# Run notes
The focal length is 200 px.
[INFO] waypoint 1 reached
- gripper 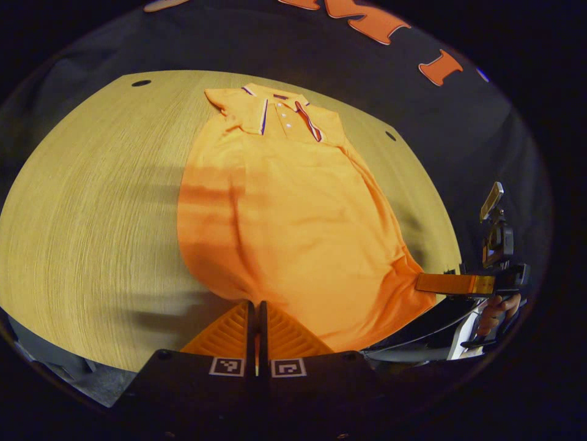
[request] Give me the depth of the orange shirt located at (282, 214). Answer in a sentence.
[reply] The distance between the lens and the orange shirt located at (282, 214) is 215mm.
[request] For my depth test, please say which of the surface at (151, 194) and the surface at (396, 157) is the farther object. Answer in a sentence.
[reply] Between the surface at (151, 194) and the surface at (396, 157), the greater distance from the camera belongs to the surface at (396, 157).
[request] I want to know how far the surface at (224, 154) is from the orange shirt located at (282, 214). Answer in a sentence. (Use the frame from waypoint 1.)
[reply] The actual distance between the surface at (224, 154) and the orange shirt located at (282, 214) is close to 117mm.
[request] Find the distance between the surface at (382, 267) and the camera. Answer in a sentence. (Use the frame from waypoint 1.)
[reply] From where the picture was taken, the surface at (382, 267) is about 241mm away.
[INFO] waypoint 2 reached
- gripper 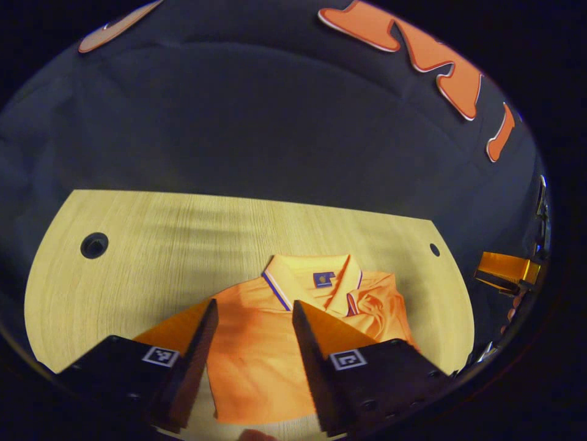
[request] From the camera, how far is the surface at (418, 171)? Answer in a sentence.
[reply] By my estimate, the surface at (418, 171) is 404mm from the camera.
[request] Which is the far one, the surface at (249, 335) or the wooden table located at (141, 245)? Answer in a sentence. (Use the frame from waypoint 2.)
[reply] Checking the surface at (249, 335) against the wooden table located at (141, 245), the farther from the camera turns out to be the wooden table located at (141, 245).
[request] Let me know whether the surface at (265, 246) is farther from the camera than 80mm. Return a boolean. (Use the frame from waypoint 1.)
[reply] true
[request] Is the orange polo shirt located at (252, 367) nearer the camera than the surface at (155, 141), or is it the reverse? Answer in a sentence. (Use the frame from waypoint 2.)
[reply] Of the orange polo shirt located at (252, 367) and the surface at (155, 141), the one in front from the camera's view is the orange polo shirt located at (252, 367).
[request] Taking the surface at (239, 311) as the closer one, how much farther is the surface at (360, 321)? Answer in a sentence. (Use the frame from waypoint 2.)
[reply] Along the viewing axis, the surface at (360, 321) lies beyond the surface at (239, 311) by 38mm.
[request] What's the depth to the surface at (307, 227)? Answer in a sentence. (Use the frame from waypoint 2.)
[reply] The distance from the camera to the surface at (307, 227) is 394mm.
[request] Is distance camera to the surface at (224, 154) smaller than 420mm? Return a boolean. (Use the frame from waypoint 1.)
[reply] true
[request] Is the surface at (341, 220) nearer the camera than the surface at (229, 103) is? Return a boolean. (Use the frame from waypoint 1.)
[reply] true
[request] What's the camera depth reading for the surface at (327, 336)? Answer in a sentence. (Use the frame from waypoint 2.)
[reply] From the lens, the surface at (327, 336) is about 92mm away.
